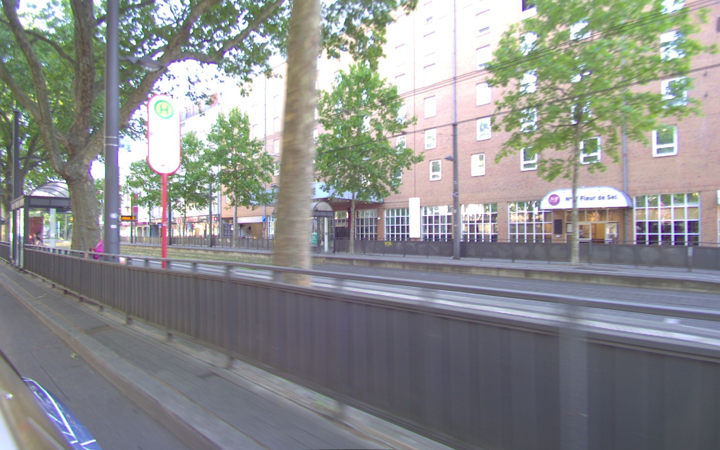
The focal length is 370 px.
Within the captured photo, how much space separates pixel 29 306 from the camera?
735 cm

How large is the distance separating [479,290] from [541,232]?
77.8 feet

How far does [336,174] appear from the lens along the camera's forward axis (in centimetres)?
2105

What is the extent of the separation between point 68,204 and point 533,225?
30531 mm

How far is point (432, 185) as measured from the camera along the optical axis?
32708 mm

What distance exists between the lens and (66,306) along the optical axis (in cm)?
708

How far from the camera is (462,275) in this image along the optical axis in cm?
1379

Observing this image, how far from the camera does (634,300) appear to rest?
27.7ft

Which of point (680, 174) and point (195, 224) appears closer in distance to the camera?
point (680, 174)

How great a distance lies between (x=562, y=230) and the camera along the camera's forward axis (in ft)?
84.6

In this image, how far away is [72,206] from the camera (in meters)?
13.8

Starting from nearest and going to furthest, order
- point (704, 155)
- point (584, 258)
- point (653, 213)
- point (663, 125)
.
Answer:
point (663, 125) → point (584, 258) → point (704, 155) → point (653, 213)

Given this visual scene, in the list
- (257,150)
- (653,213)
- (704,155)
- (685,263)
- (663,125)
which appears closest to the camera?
(663,125)

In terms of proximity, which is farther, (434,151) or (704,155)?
(434,151)

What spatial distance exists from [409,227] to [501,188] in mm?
8710

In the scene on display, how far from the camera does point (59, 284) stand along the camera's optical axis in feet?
28.0

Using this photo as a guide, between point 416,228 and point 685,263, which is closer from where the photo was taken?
point 685,263

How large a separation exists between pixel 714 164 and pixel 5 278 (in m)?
32.9

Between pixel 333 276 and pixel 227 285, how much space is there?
530 cm

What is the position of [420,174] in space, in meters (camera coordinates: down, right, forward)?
(-4.27, 5.96, 33.48)

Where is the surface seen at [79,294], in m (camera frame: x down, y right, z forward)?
(1.33, -5.28, 7.18)

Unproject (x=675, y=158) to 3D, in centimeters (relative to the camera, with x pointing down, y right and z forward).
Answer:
(-374, 1883, 2196)

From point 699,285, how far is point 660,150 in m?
17.2
